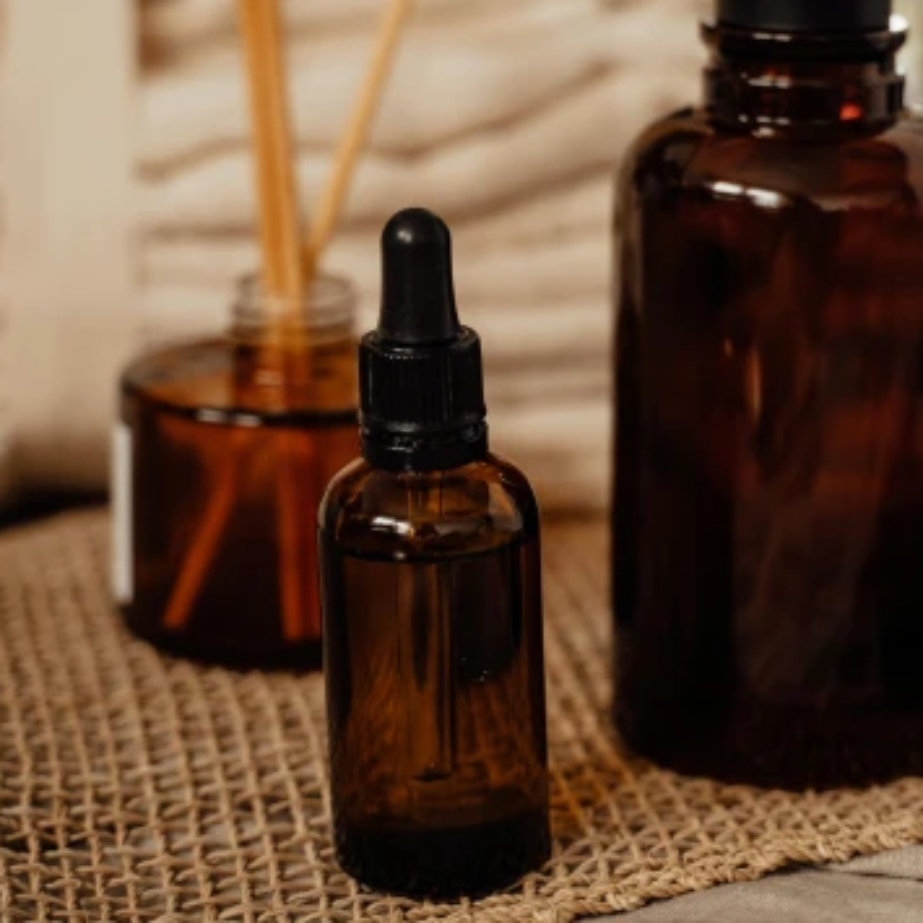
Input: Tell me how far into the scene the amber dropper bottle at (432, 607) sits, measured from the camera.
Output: 528 mm.
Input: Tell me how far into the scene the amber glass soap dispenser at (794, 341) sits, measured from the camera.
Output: 562 mm.
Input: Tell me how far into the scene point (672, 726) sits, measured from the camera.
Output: 579 mm.
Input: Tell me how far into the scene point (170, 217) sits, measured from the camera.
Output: 673 mm.
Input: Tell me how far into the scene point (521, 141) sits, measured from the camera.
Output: 691 mm.
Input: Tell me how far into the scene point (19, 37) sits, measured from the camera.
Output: 670 mm.
